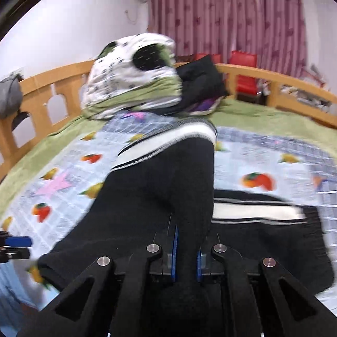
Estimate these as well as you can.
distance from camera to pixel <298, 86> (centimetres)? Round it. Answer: roughly 63 cm
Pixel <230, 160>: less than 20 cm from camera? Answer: no
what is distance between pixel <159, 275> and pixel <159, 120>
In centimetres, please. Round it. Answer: roughly 65 cm
